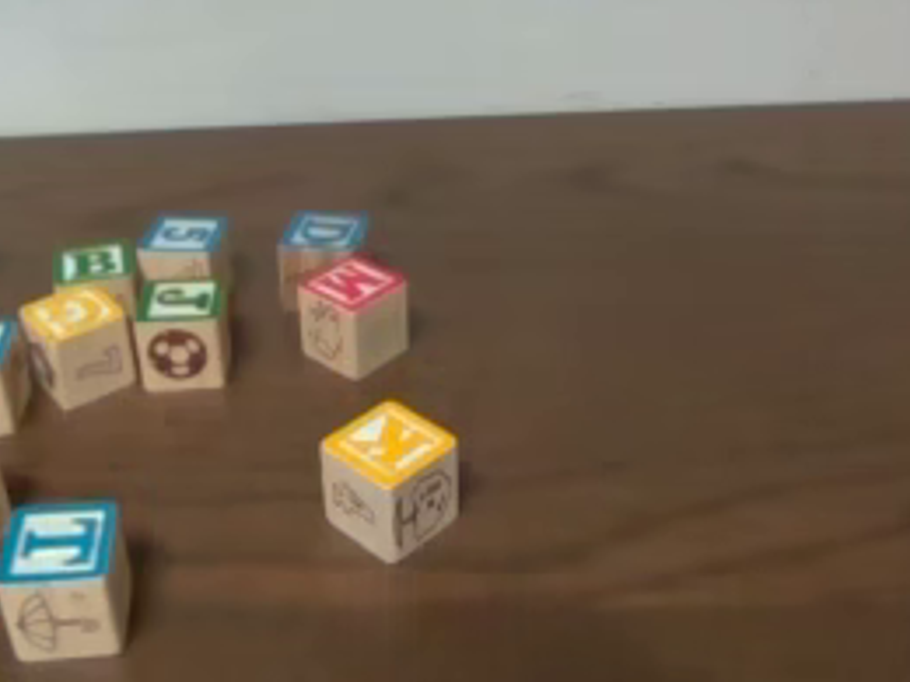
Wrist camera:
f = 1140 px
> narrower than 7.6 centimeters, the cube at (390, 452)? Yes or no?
yes
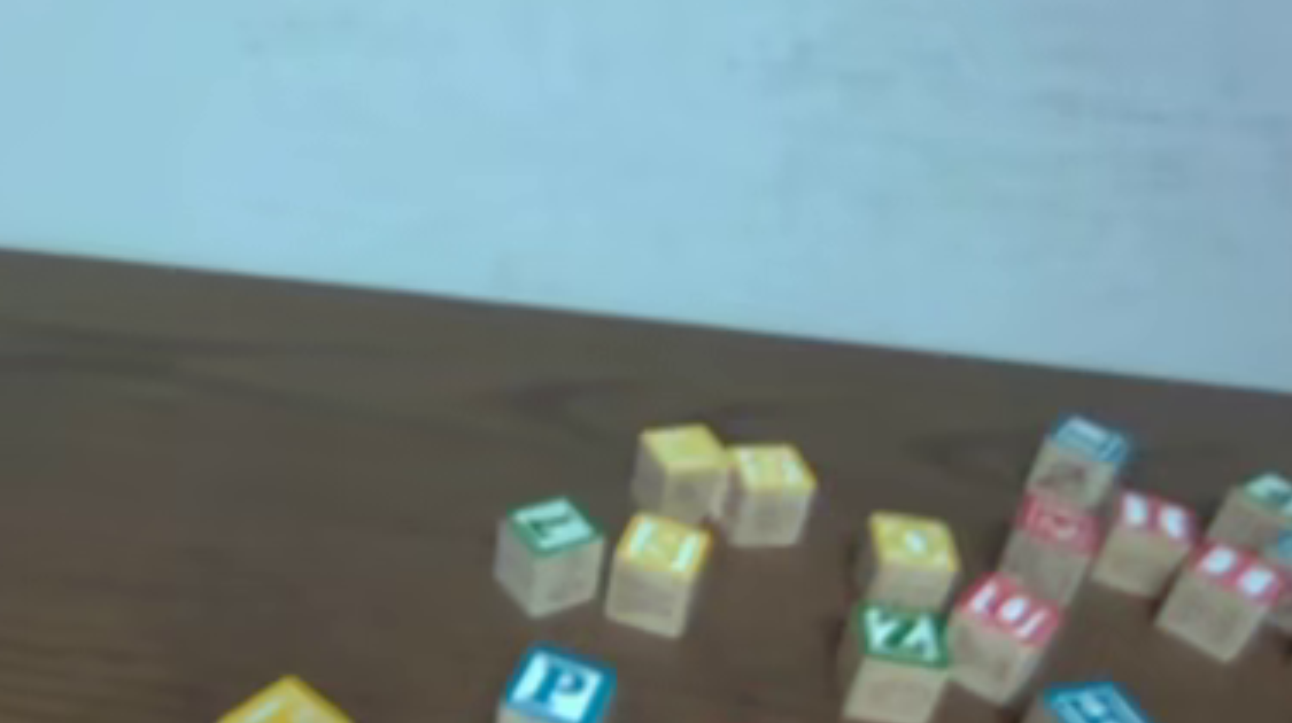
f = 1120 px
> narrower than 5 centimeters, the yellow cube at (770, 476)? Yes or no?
yes
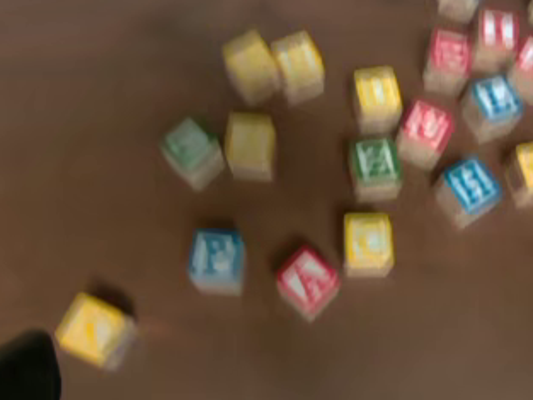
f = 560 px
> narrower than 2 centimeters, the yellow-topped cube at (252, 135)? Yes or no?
no
